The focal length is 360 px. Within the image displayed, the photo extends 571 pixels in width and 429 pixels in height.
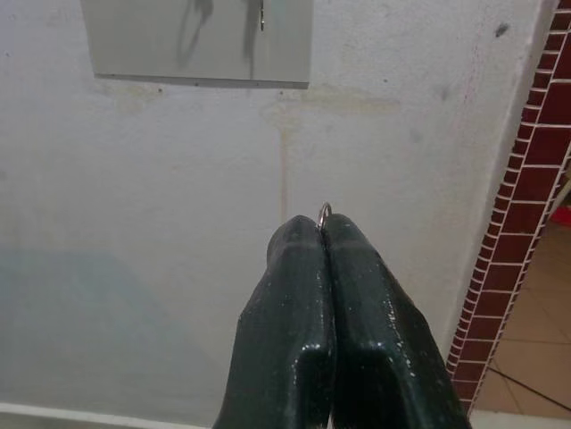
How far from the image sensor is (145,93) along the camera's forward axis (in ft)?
1.58

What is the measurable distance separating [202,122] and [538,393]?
109.5 cm

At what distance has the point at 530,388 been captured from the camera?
3.162 feet

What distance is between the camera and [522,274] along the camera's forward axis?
0.51 m

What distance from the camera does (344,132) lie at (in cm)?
48.0

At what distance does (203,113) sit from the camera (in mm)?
486

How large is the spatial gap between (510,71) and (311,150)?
259mm

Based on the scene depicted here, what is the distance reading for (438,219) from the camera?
0.52 meters

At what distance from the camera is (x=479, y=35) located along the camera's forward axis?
0.42 metres

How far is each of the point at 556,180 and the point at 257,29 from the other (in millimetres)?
414

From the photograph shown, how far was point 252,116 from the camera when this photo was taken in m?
0.48

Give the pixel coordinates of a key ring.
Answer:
(324, 213)

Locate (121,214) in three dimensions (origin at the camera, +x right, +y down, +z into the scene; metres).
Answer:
(-0.260, 0.009, 0.566)

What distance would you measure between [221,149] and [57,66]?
0.24 meters

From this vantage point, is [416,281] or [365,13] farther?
[416,281]

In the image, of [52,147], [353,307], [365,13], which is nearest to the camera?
[353,307]

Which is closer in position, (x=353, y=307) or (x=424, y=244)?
(x=353, y=307)

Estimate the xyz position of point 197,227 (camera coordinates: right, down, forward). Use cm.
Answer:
(-13.9, 3.0, 56.2)
